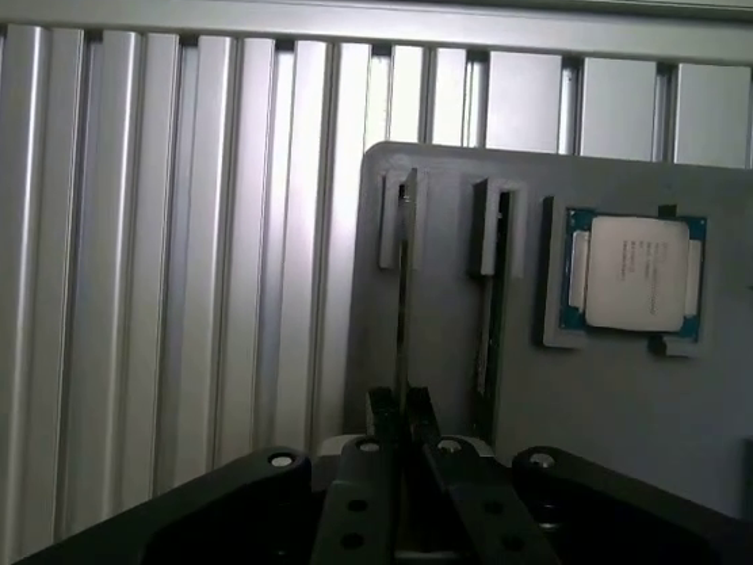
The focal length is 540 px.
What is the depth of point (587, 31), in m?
0.219
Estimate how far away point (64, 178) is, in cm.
21.9
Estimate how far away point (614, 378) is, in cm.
21.1
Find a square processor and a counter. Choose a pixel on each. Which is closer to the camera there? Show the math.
Square processor: at (631, 271), depth: about 19.8 cm
Counter: at (126, 267), depth: about 21.9 cm
Compare the depths: 19.8 < 21.9
Answer: square processor
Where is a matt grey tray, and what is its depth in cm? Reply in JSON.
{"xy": [600, 443], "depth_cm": 21.1}
